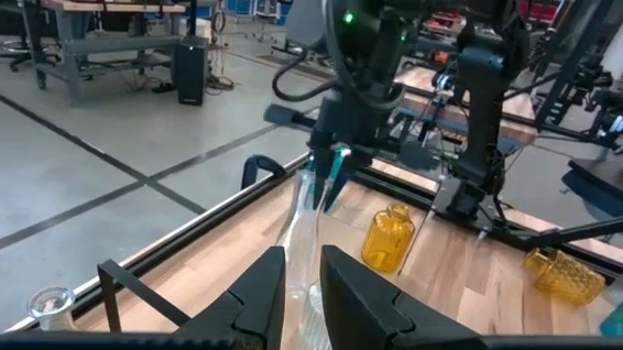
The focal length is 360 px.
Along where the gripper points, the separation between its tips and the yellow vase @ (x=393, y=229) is 37.1 cm.
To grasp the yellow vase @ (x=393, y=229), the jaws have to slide right.
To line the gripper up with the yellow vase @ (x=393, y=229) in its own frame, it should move 16.0 cm to the right and 15.7 cm down.
